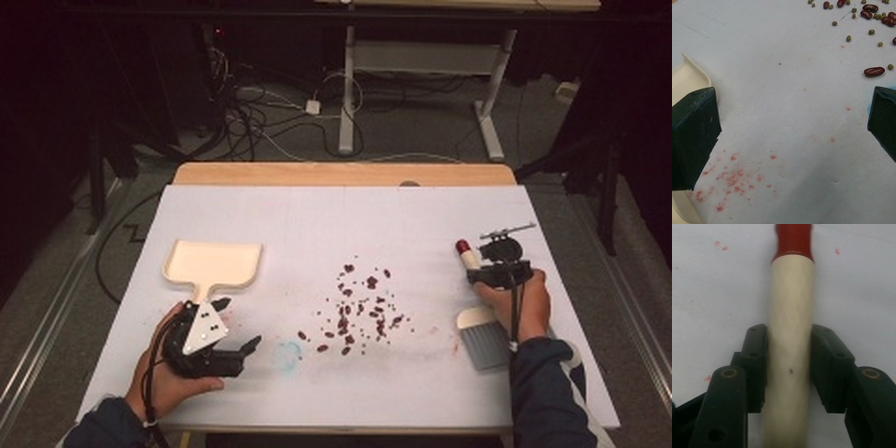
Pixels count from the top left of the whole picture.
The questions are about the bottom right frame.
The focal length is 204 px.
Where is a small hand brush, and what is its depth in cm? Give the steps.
Pixel: (789, 331)
Edges: (768, 335), (809, 337)
Apparent span = √((809 − 768)² + (337 − 335)²) = 41 px
Physical span ≈ 1.8 cm
Depth = focal length × physical span ÷ apparent span = 204 × 1.8 ÷ 41 = 9.0 cm
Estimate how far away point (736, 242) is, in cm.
13.0
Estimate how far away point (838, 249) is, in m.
0.13
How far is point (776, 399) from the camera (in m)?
0.08
